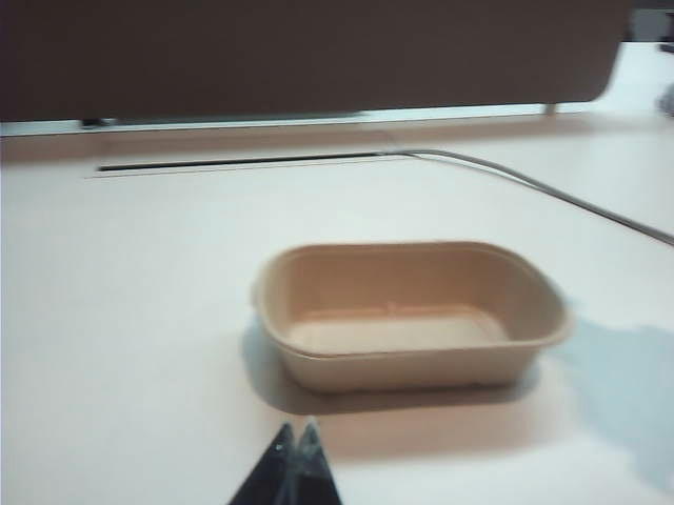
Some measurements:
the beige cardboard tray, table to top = 0.049 m.
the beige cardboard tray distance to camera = 0.346 m.
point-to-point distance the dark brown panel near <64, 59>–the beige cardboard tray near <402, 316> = 0.524 m.
